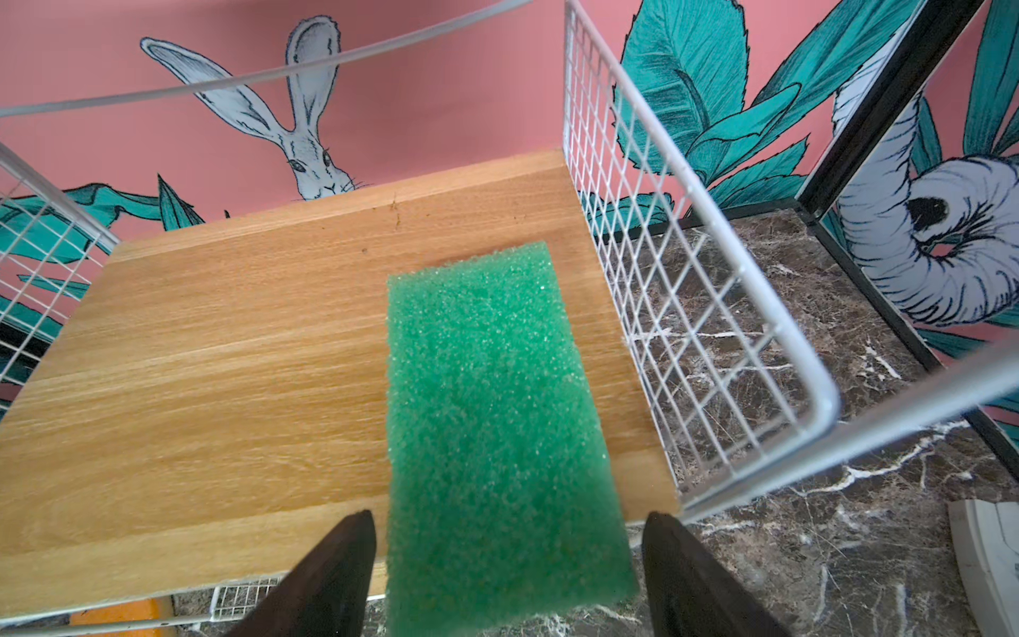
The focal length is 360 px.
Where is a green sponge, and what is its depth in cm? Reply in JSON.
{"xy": [507, 534], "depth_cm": 9.9}
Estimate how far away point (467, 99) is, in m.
0.39
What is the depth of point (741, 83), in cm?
41.0
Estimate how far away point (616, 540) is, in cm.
9.5
